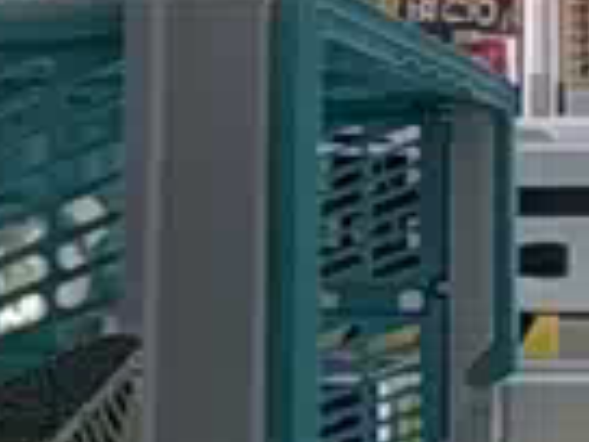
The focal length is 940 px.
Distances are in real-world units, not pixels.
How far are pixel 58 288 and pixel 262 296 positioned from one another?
7.6 centimetres

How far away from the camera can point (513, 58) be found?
1560 mm

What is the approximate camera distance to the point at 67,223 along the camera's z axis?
328 mm

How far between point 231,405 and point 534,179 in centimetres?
206.3

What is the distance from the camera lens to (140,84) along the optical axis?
0.29 m

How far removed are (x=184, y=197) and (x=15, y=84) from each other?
0.08 m

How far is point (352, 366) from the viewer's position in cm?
59.0

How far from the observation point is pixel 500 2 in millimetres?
1545

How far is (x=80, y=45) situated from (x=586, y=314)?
208.1 cm

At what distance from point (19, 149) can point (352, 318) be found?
11.73 inches

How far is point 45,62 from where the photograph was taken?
12.85 inches

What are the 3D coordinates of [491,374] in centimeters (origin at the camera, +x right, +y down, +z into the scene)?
(11.6, 9.1, 55.3)

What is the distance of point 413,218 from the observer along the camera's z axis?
0.58 meters

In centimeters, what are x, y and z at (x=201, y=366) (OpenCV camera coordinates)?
(-2.5, 4.2, 29.3)

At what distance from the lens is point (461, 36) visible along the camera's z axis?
1555 mm

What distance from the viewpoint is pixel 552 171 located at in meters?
2.25

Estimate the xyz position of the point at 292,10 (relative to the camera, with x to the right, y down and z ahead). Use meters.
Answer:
(0.000, -0.063, 0.283)
